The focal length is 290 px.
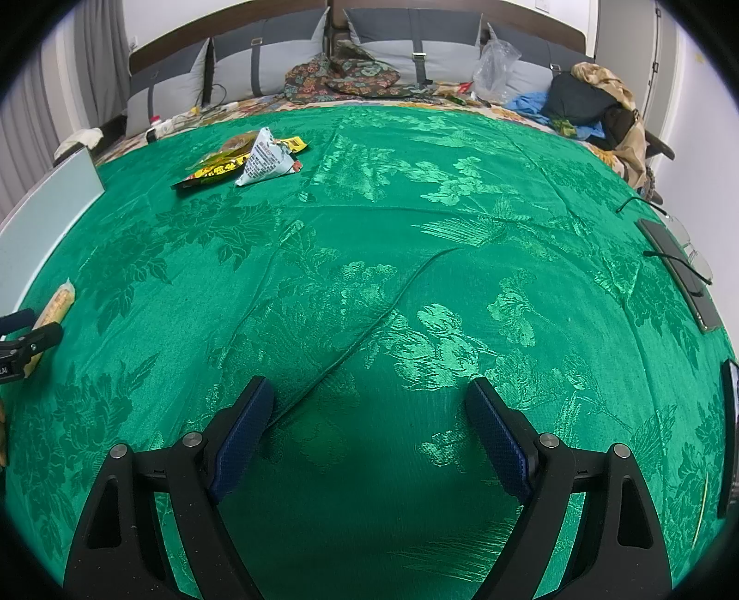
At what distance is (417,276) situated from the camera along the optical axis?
0.527 ft

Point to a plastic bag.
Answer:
(494, 65)

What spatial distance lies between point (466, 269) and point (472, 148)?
224mm

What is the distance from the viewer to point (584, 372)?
11.8 centimetres

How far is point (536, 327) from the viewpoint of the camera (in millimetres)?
137

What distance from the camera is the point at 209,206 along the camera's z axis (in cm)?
22.3

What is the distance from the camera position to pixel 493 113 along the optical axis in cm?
71.5

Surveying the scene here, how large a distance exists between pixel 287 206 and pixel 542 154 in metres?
0.36

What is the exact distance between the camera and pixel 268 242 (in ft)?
0.60

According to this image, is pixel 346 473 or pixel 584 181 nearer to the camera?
pixel 346 473

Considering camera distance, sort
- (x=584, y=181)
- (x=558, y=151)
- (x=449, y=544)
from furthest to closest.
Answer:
(x=558, y=151), (x=584, y=181), (x=449, y=544)

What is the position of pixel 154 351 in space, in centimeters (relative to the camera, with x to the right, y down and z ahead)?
(-12.3, 2.6, 13.2)

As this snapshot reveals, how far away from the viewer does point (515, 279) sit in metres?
0.16

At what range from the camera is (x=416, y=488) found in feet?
0.31

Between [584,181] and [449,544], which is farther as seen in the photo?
[584,181]

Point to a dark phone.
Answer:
(679,273)

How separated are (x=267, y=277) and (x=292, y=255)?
0.88 inches

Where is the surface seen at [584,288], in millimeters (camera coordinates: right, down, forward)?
(151, -12, 153)

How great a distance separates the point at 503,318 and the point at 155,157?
0.58 meters
